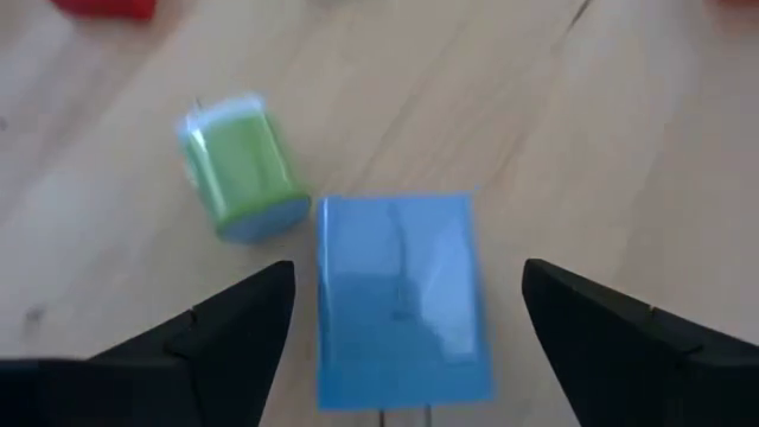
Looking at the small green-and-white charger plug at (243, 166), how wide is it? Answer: about 26 millimetres
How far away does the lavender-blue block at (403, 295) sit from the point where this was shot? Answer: about 101 millimetres
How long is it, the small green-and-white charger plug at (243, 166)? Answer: about 44 millimetres
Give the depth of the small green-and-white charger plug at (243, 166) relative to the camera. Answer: about 109 millimetres
